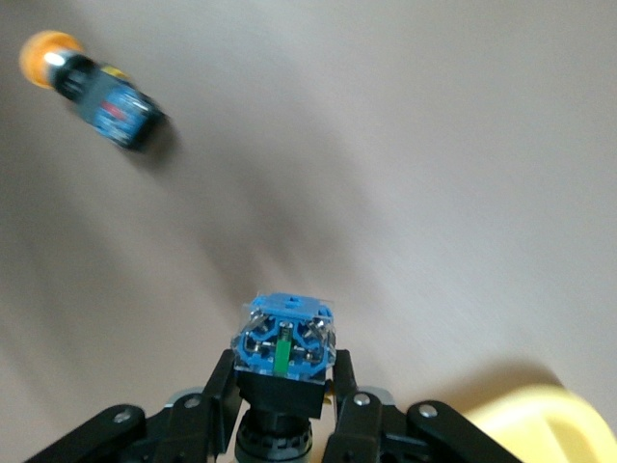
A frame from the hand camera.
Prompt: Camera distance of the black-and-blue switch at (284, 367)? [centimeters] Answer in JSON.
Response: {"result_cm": 12.2}

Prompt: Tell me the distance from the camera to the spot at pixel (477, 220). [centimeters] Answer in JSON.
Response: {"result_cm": 24.1}

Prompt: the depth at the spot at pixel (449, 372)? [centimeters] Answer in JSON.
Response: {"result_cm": 24.8}

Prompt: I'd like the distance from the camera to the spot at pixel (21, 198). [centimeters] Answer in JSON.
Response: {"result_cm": 26.5}

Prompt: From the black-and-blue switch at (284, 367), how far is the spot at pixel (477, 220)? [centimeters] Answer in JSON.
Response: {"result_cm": 17.4}

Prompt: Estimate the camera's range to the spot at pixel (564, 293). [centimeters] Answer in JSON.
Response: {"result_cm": 23.9}

